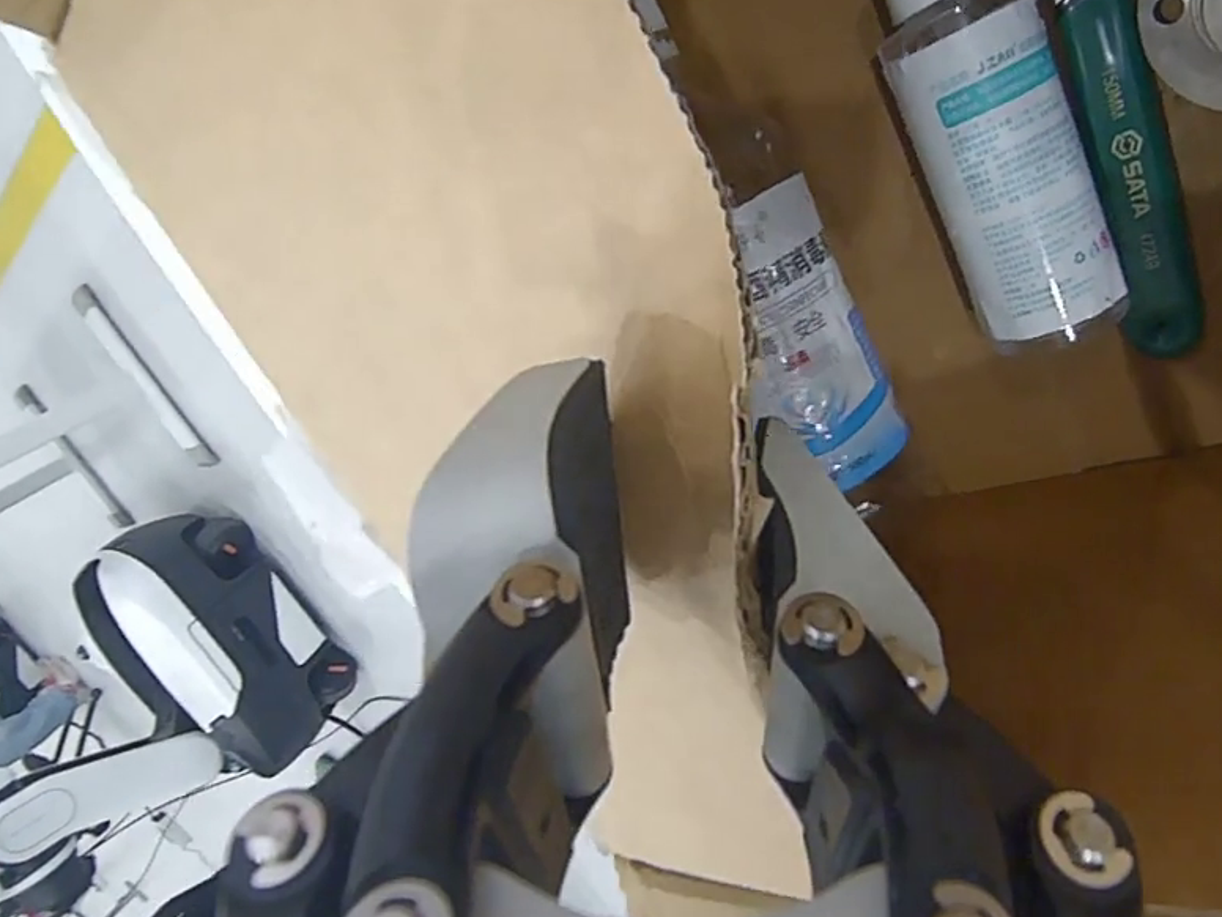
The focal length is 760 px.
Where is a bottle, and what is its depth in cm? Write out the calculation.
Pixel: (970, 68)
Endpoints: (898, 106), (1053, 54)
Apparent size = sqrt((1053 - 898)^2 + (106 - 54)^2) = 163 px
Real size ≈ 4.0 cm
Depth = focal length * real size / apparent size = 760 * 4.0 / 163 = 18.7 cm
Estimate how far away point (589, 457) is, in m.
0.110
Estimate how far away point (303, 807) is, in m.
0.070
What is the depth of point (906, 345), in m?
0.251
